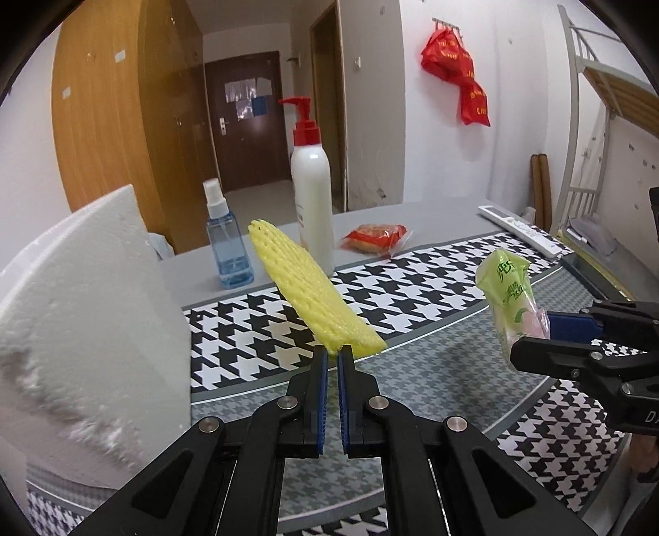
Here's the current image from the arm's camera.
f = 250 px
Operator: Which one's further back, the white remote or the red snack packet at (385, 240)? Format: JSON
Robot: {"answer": "white remote"}
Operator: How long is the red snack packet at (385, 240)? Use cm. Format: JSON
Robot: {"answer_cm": 8.7}
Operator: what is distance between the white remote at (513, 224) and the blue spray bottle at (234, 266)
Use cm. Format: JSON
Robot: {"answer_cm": 46.5}
